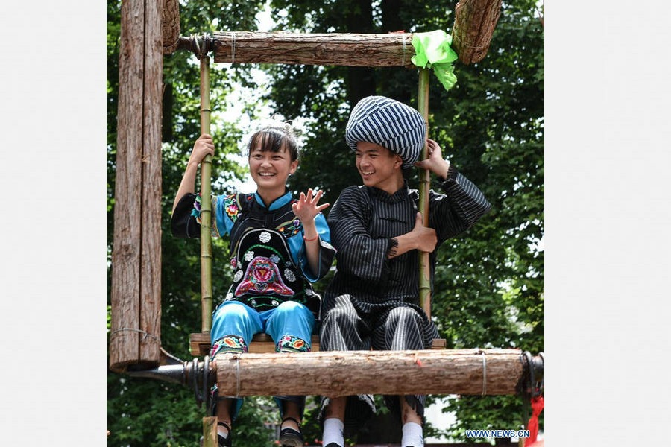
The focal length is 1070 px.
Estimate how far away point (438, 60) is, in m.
5.64
